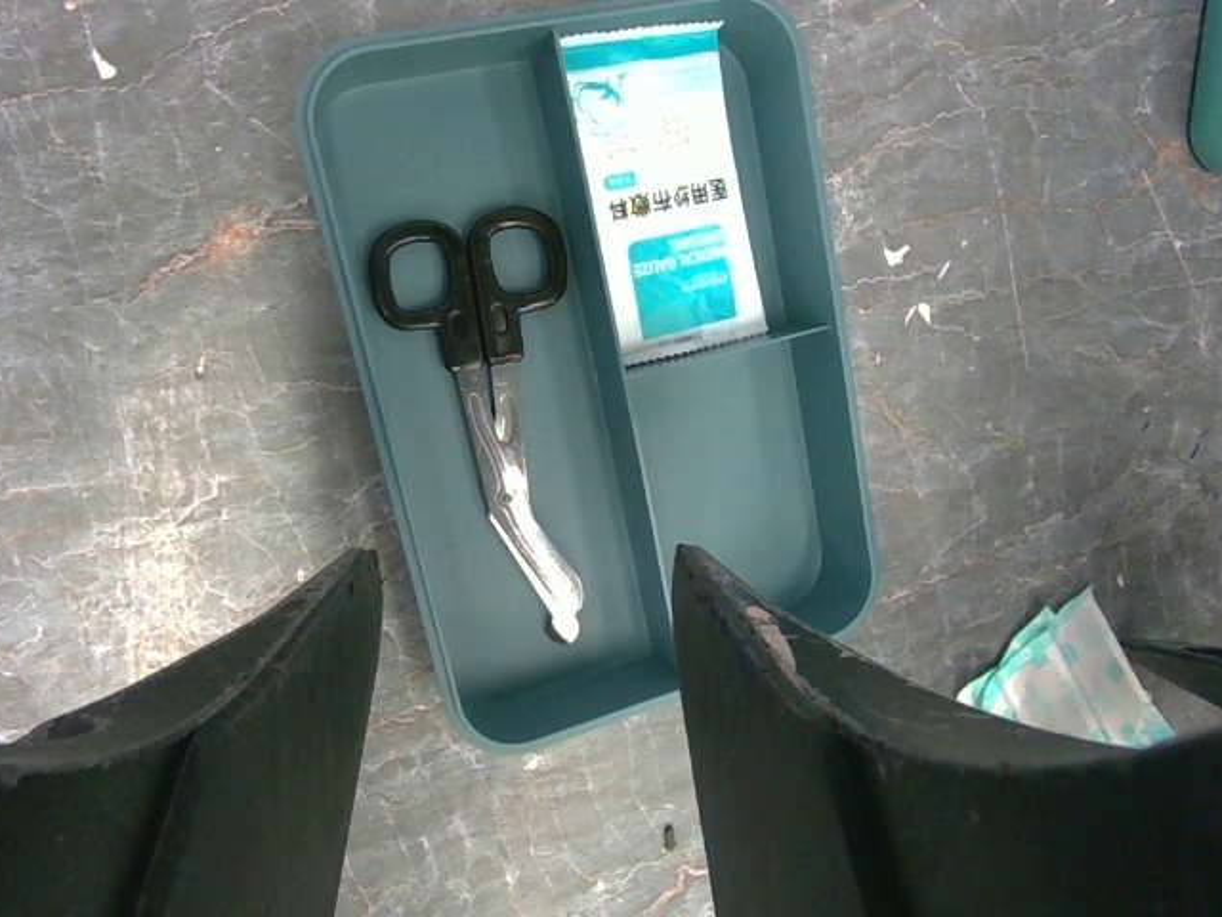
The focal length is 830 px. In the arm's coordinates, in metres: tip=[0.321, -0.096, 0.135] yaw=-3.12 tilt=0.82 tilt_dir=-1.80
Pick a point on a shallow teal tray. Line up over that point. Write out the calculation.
Shallow teal tray: at (692, 449)
Spot straight below the gripper: (429, 483)
Gap right in the picture ≈ 0.093 m
Gap up in the picture ≈ 0.008 m
Picture right, in the arm's axes = (cos(yaw), sin(yaw)) = (cos(-3.12), sin(-3.12)) = (-1.000, -0.022)
Picture up, in the arm's axes = (-sin(yaw), cos(yaw)) = (0.022, -1.000)
Move = gap right · picture right + gap up · picture up = 0.093 · (-1.000, -0.022) + 0.008 · (0.022, -1.000) = (-0.093, -0.010) m
Goal = tip + move = (0.321, -0.096) + (-0.093, -0.010) = (0.228, -0.106) m
Length of the move = √((-0.093)² + (-0.010)²) = 0.094 m
Lined up before moving (within 0.02 m)? 0.094 ≥ 0.02, so no
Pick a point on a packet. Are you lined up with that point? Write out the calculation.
Packet: at (642, 71)
Spot straight below the gripper: (429, 483)
Gap right in the picture ≈ 0.067 m
Gap up in the picture ≈ 0.129 m
Picture right, in the arm's axes = (cos(yaw), sin(yaw)) = (cos(-3.12), sin(-3.12)) = (-1.000, -0.022)
Picture up, in the arm's axes = (-sin(yaw), cos(yaw)) = (0.022, -1.000)
Move = gap right · picture right + gap up · picture up = 0.067 · (-1.000, -0.022) + 0.129 · (0.022, -1.000) = (-0.064, -0.130) m
Goal = tip + move = (0.321, -0.096) + (-0.064, -0.130) = (0.257, -0.226) m
Length of the move = √((-0.064)² + (-0.130)²) = 0.145 m
Lined up (within 0.02 m)? 0.145 ≥ 0.02, so no
